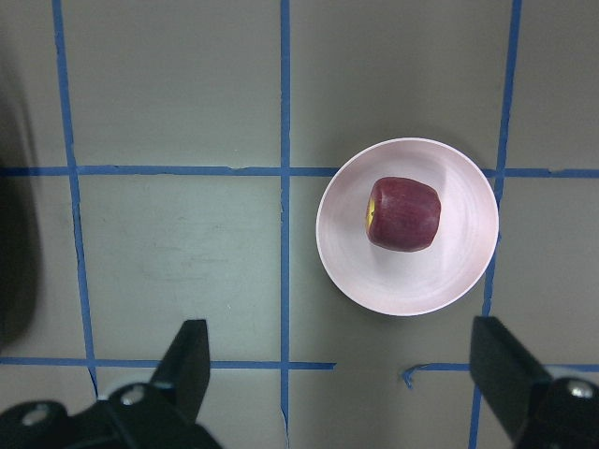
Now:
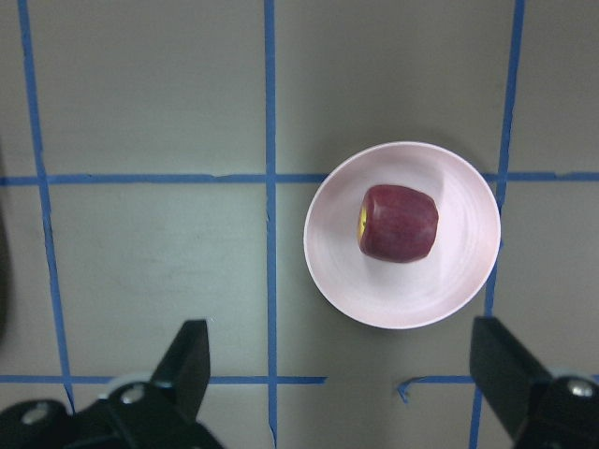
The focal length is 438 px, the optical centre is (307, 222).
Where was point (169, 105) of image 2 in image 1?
[193, 103]
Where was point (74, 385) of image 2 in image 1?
[97, 368]
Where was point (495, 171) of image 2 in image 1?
[494, 167]
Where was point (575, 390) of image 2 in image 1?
on the gripper
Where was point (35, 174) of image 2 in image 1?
[65, 165]
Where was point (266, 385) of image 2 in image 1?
[278, 370]
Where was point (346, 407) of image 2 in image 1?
[354, 391]
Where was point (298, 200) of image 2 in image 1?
[310, 192]
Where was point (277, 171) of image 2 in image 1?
[291, 165]
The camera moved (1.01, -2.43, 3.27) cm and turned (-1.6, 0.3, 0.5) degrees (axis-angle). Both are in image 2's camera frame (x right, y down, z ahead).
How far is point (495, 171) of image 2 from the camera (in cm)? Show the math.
In image 1: (494, 167)
Lens distortion: small
Without the rotation = (494, 167) rotated by (1.6, -0.3, -0.5) degrees = (491, 153)
Shift in y = 153 − 171 = -18 px
Pixels from centre = 153 − 222 = -69 px
Depth = (focal length × move down − pixels from centre × move ahead) ÷ shift = (438 × (-2.43) − (-69) × 3.27) ÷ (-18) = (-1064.34 − (-225.63)) ÷ (-18) = -838.71 ÷ (-18) = 46.6 cm
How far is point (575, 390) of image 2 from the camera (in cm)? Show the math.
In image 1: it moves with the camera, so can't triangulate
Depth ≈ 9.8 cm
